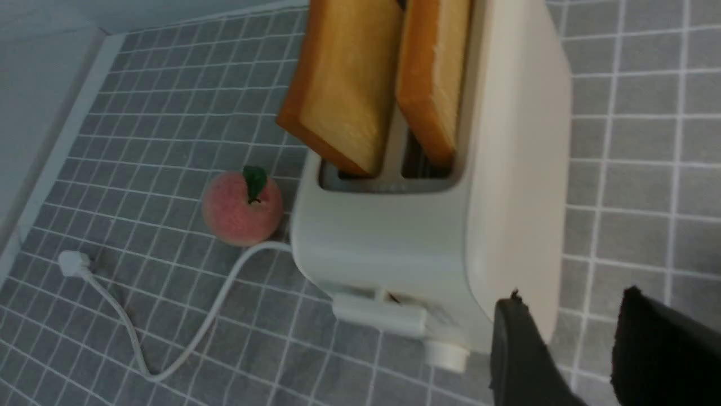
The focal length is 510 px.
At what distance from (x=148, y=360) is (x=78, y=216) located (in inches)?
11.61

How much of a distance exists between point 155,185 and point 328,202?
45.4cm

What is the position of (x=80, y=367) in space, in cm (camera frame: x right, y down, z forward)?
(-33.5, 17.9, 59.2)

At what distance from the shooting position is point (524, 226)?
0.955 ft

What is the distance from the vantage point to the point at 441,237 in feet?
0.796

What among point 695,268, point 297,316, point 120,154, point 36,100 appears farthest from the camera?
point 36,100

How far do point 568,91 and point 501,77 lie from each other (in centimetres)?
17.1

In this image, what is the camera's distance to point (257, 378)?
46.1 centimetres

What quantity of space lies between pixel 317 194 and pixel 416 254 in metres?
0.072

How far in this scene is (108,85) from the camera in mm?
832

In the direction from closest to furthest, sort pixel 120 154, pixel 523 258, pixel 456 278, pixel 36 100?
1. pixel 456 278
2. pixel 523 258
3. pixel 120 154
4. pixel 36 100

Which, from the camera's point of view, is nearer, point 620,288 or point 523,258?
point 523,258

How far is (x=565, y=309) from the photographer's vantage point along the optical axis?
360 millimetres

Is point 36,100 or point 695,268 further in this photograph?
point 36,100

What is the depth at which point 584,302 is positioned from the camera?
14.03 inches

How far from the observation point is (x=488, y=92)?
0.263 meters

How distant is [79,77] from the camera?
89.2 centimetres

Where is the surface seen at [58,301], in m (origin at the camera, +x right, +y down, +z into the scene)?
(-0.405, 0.116, 0.665)

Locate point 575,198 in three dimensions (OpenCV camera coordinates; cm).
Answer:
(15.5, -1.1, 38.9)

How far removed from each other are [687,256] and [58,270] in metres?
0.727

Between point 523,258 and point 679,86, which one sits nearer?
point 523,258

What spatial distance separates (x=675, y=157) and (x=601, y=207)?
0.061 m

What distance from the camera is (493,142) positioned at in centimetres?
25.7
